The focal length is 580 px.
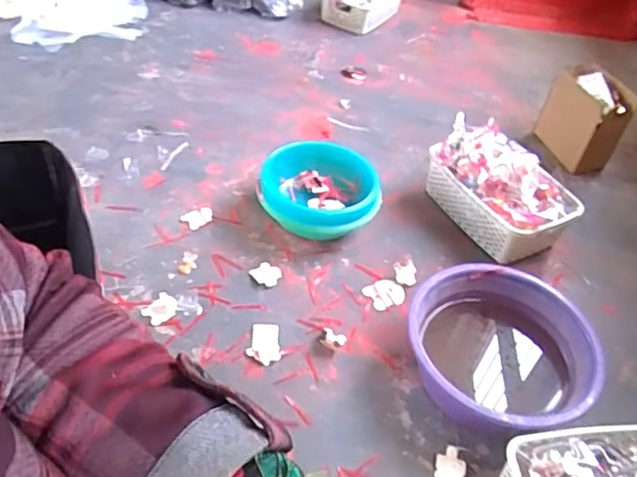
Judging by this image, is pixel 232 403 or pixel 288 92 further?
pixel 288 92

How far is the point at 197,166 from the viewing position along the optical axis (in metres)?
1.276

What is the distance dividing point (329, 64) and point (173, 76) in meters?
0.437

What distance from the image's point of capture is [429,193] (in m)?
1.245

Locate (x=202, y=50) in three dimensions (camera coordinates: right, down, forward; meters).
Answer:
(-0.328, -0.530, 1.631)

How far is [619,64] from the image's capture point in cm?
184.3

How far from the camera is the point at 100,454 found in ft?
0.805

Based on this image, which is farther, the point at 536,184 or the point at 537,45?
the point at 537,45

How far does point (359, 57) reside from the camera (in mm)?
1707

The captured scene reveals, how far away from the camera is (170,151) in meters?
1.308

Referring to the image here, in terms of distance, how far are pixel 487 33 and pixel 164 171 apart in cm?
124.1

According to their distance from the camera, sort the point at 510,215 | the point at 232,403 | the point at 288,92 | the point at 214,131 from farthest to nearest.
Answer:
the point at 288,92
the point at 214,131
the point at 510,215
the point at 232,403

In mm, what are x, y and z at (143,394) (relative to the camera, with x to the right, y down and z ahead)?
(-79, 70, 262)

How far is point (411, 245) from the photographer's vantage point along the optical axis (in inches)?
45.20

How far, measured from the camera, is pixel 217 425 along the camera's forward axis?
0.250 m

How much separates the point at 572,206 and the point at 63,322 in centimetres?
103.9

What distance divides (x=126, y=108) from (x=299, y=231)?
61.7 centimetres

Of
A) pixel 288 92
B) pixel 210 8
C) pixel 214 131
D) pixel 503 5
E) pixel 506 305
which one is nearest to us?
pixel 506 305

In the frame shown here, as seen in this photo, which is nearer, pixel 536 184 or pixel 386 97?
pixel 536 184

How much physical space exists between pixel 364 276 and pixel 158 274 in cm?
37.9

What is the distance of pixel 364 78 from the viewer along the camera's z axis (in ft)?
5.350

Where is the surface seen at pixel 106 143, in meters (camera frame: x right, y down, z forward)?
(-0.481, -0.216, 1.311)

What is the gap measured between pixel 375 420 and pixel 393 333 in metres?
0.165
